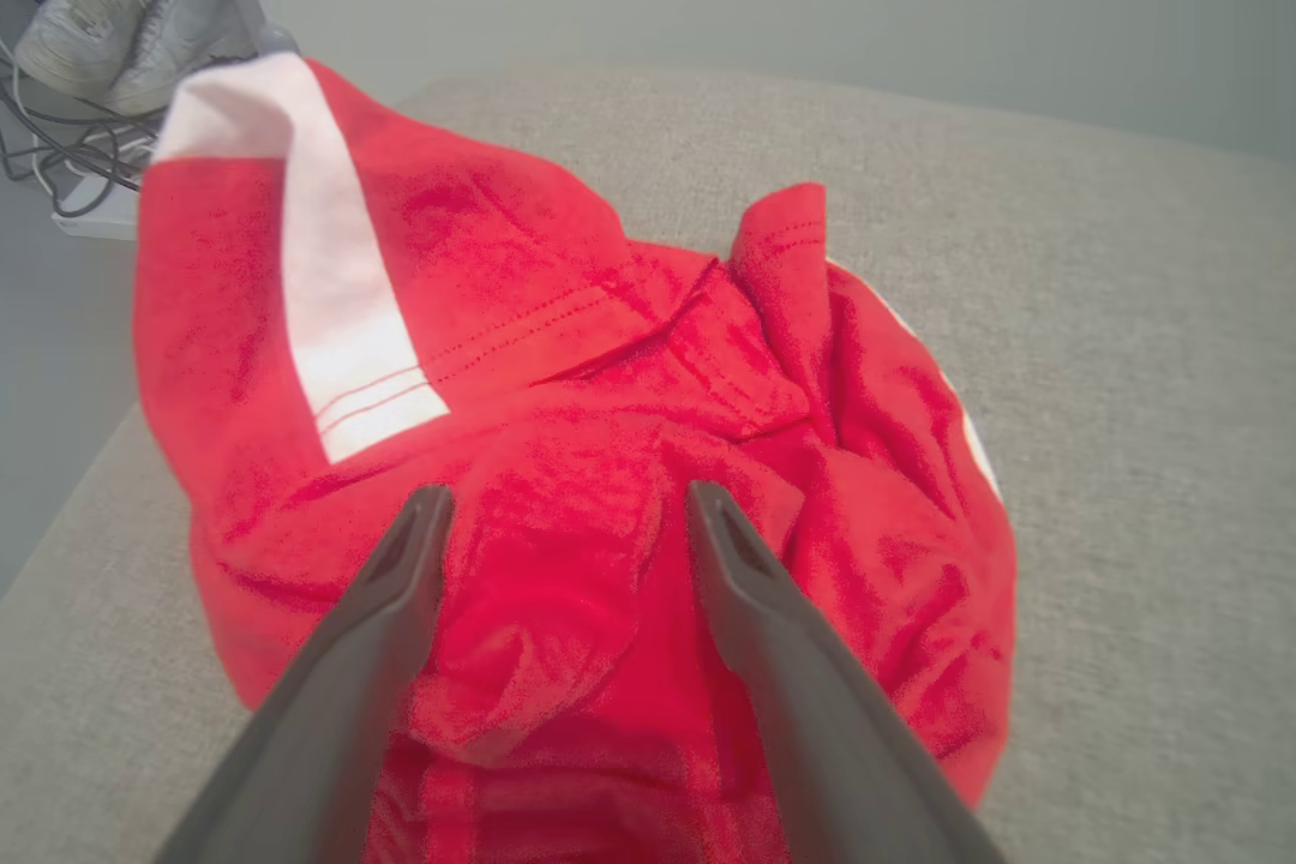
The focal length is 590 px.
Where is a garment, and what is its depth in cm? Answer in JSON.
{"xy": [533, 301], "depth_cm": 14.7}
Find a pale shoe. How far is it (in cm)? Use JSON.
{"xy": [112, 48], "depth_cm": 79.0}
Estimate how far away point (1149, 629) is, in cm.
12.6
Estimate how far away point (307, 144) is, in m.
0.120
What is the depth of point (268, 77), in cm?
11.6
